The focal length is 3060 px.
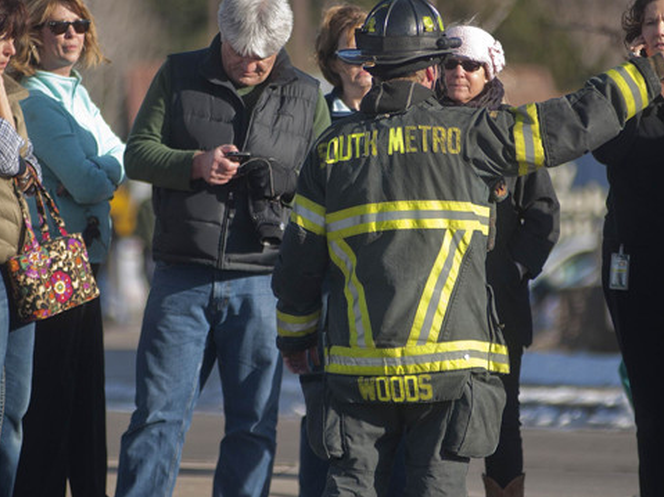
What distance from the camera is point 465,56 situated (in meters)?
11.3

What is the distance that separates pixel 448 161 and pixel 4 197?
2.48m

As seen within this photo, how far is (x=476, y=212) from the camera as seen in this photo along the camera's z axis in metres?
9.37

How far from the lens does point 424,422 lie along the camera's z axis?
9.48 m

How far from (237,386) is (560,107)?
2.88 m

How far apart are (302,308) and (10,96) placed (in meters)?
2.22

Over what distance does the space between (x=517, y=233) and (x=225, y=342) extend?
1258 mm

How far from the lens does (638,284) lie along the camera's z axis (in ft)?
38.8

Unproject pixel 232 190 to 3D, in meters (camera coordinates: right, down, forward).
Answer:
(-0.38, -0.22, 11.54)

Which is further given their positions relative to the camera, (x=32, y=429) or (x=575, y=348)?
(x=575, y=348)

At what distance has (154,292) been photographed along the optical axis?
11579 millimetres

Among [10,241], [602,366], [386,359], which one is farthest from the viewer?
[602,366]

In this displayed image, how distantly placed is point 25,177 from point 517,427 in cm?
207

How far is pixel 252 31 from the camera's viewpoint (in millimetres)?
11391

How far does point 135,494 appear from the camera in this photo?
1145cm

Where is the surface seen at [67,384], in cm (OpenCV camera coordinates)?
(-103, 53, 1194)

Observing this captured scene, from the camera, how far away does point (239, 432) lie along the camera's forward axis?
11706mm

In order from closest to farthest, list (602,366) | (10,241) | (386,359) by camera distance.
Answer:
(386,359), (10,241), (602,366)

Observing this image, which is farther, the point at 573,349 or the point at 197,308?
the point at 573,349

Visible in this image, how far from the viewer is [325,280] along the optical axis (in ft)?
32.5

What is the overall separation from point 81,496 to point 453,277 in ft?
10.3

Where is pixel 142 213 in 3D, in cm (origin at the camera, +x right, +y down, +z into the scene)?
(-302, -55, 4864)

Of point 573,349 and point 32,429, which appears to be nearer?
point 32,429
